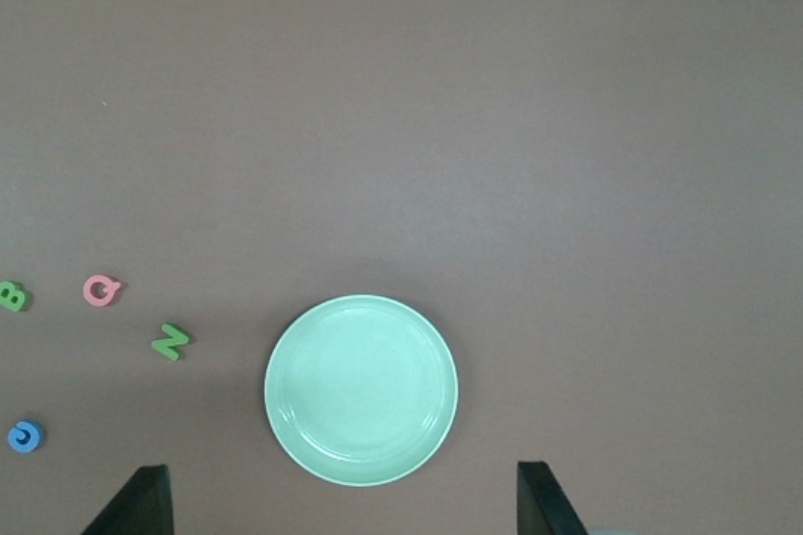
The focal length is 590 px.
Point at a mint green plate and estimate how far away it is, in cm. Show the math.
Position in the image: (362, 389)
Edge pixels: (265, 390), (458, 390)
Size in the image = 458 - 265 = 193 px
Physical size: about 19.8 cm
Distance = focal length * physical size / size in the image = 590 * 19.8 / 193 = 60.5 cm
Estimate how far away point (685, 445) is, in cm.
63.6
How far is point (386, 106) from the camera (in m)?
0.619
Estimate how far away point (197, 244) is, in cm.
61.5
